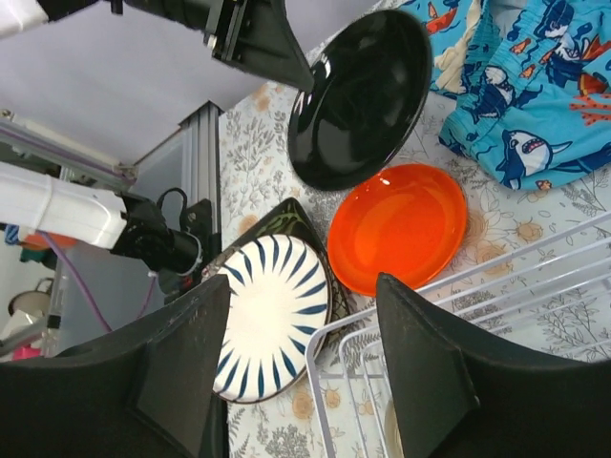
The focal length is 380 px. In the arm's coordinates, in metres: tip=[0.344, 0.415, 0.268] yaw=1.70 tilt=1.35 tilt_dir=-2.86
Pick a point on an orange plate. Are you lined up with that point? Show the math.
Orange plate: at (399, 226)
Spot straight below the gripper: (462, 349)
Offset right in the picture ≈ -0.040 m
Offset up in the picture ≈ 0.126 m
Picture right, in the arm's axes = (cos(yaw), sin(yaw)) = (cos(1.70), sin(1.70)) = (-0.129, 0.992)
Picture up, in the arm's axes = (-sin(yaw), cos(yaw)) = (-0.992, -0.129)
Move = offset right · picture right + offset up · picture up = -0.040 · (-0.129, 0.992) + 0.126 · (-0.992, -0.129) = (-0.120, -0.056) m
New position = tip + move = (0.344, 0.415) + (-0.120, -0.056) = (0.224, 0.359) m
Length of the move = √((-0.120)² + (-0.056)²) = 0.132 m
Lined up (within 0.02 m)? 0.132 ≥ 0.02, so no
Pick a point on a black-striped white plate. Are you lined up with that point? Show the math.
Black-striped white plate: at (279, 281)
Spot straight below the gripper: (462, 349)
Offset right in the picture ≈ -0.196 m
Offset up in the picture ≈ 0.094 m
Picture right, in the arm's axes = (cos(yaw), sin(yaw)) = (cos(1.70), sin(1.70)) = (-0.129, 0.992)
Picture up, in the arm's axes = (-sin(yaw), cos(yaw)) = (-0.992, -0.129)
Move = offset right · picture right + offset up · picture up = -0.196 · (-0.129, 0.992) + 0.094 · (-0.992, -0.129) = (-0.068, -0.207) m
New position = tip + move = (0.344, 0.415) + (-0.068, -0.207) = (0.276, 0.208) m
Length of the move = √((-0.068)² + (-0.207)²) = 0.218 m
Lined up (within 0.02 m)? 0.218 ≥ 0.02, so no
